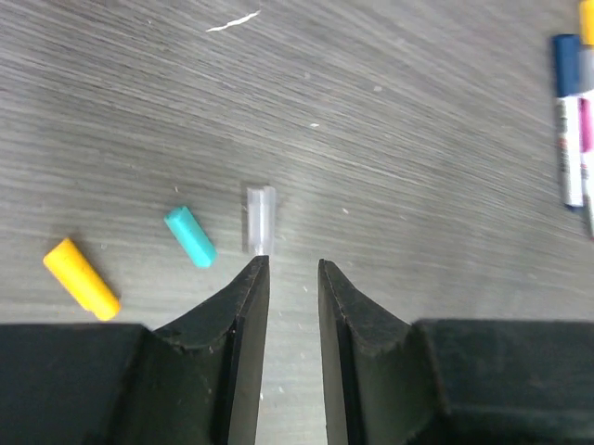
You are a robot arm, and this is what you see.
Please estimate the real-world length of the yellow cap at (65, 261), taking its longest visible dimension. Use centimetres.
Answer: About 4.1 cm.
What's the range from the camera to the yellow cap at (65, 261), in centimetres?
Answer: About 15.4 cm.
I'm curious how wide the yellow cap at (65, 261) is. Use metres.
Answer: About 0.013 m.
